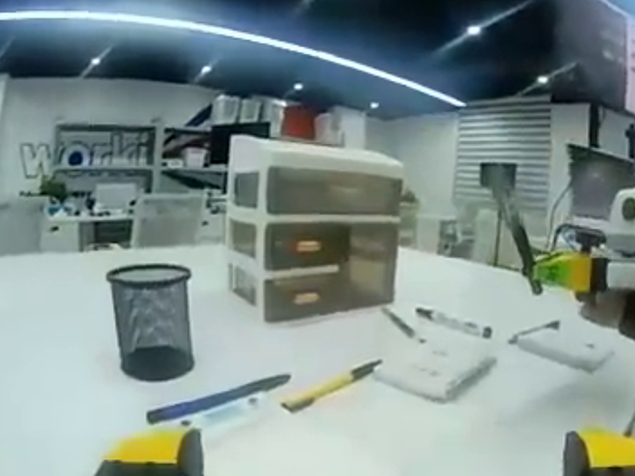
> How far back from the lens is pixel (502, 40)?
131.2 in, roughly.
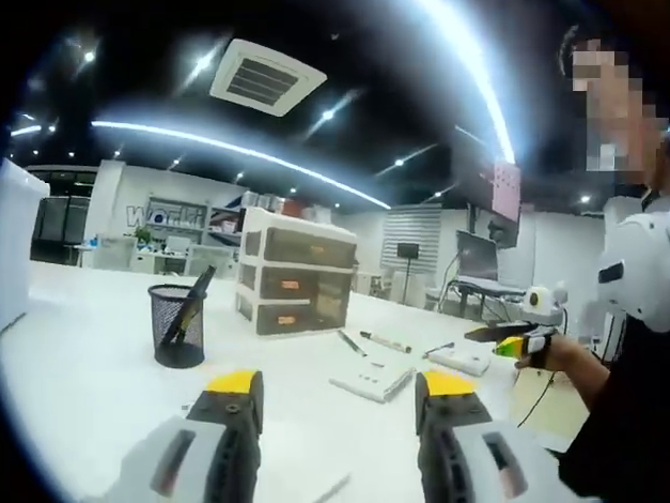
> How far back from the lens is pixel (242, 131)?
116.9 in, roughly.
